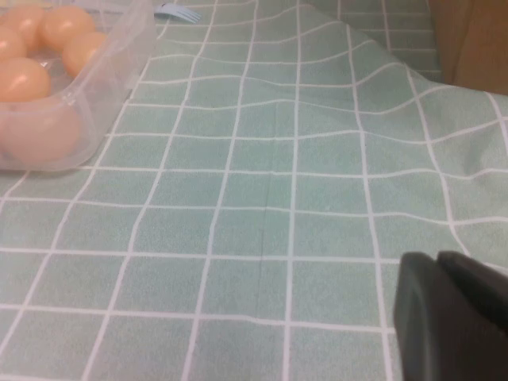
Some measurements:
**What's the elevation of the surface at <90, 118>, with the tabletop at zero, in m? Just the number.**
0.032

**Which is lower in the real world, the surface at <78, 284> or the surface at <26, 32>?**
surface at <78, 284>

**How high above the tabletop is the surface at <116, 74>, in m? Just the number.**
0.033

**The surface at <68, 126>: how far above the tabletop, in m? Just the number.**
0.039

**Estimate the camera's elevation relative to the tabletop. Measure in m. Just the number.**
0.216

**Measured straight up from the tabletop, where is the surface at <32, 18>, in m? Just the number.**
0.040

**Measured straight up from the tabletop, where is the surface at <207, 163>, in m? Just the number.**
0.000

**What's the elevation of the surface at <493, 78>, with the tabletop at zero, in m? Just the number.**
0.021

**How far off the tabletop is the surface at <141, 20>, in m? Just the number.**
0.041

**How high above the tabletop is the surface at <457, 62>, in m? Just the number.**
0.025

